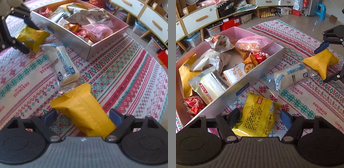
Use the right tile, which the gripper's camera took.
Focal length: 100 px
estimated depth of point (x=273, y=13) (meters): 1.33
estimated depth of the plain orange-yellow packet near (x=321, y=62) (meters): 0.19
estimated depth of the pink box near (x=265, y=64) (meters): 0.19
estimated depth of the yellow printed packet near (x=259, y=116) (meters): 0.13
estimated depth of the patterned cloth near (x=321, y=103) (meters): 0.17
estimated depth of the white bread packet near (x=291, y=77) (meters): 0.19
